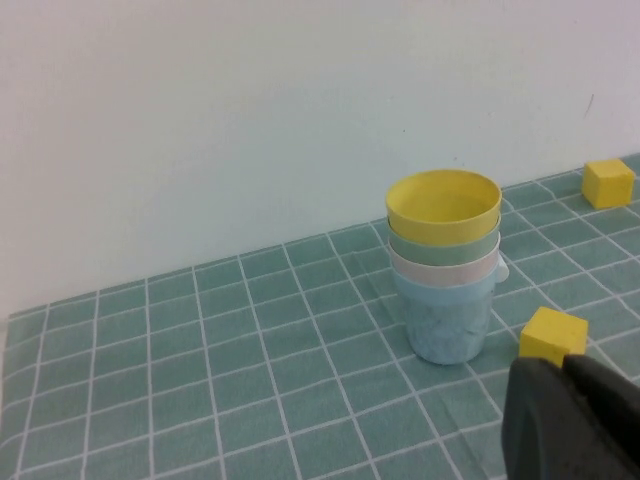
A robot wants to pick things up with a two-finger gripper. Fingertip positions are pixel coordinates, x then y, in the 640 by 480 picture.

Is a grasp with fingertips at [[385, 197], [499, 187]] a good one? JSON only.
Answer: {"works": false, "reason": "misses"}

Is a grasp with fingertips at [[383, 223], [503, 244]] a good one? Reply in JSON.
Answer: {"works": true}

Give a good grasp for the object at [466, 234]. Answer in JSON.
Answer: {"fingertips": [[380, 231], [508, 225]]}

